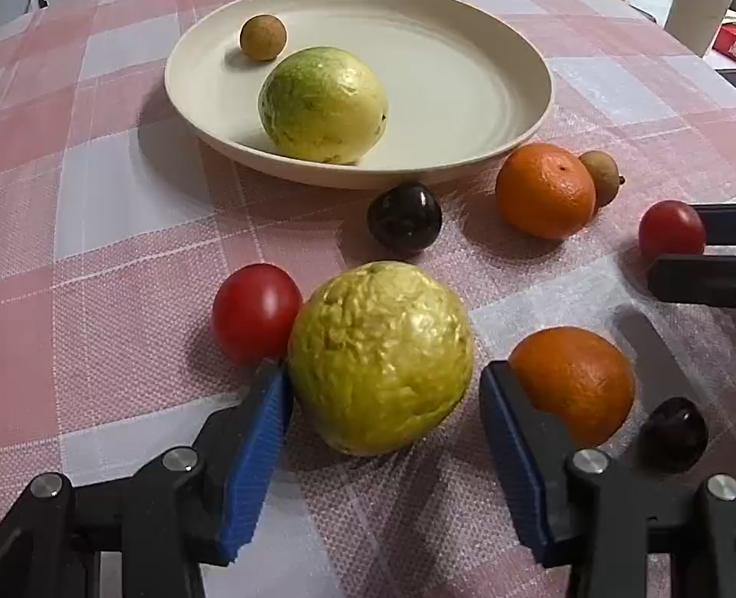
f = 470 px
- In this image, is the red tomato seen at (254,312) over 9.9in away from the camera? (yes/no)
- No.
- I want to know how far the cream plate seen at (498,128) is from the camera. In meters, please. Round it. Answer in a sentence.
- From the viewpoint of this photo, the cream plate seen at (498,128) is 0.22m away.
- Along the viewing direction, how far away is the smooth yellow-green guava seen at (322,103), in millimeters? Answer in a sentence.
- From where the picture was taken, the smooth yellow-green guava seen at (322,103) is about 159mm away.
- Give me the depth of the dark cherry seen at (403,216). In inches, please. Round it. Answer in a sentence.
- The dark cherry seen at (403,216) has a depth from the camera of 6in.
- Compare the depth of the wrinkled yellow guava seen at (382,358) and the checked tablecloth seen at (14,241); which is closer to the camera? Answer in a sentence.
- Comparing the wrinkled yellow guava seen at (382,358) with the checked tablecloth seen at (14,241), the nearer to the camera is the wrinkled yellow guava.
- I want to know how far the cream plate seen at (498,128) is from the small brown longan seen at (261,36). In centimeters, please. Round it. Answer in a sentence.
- Taking depth into account, the cream plate seen at (498,128) and the small brown longan seen at (261,36) are 14cm apart.
